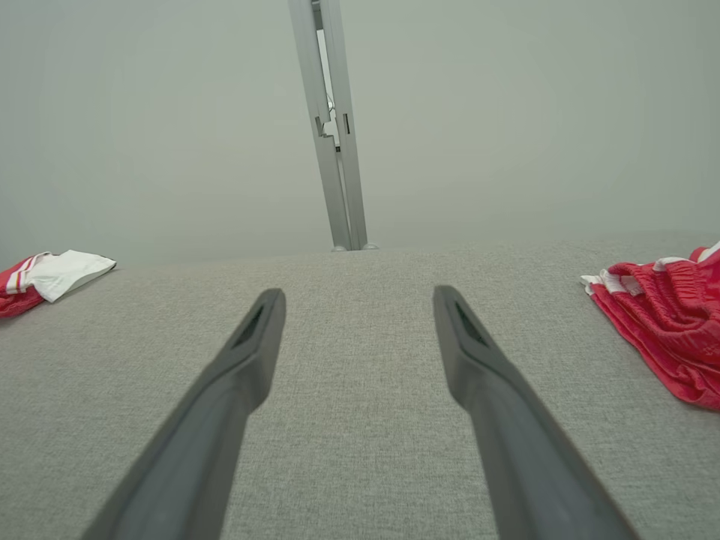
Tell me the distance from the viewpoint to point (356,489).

Estimated at 0.205 meters.

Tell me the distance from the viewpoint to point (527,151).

Estimated at 0.662 meters.

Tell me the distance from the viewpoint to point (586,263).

Estimated at 0.383 meters.

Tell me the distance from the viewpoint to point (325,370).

Estimated at 0.282 meters.

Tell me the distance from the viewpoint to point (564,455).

Estimated at 0.062 meters.

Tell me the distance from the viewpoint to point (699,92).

Estimated at 0.588 meters.

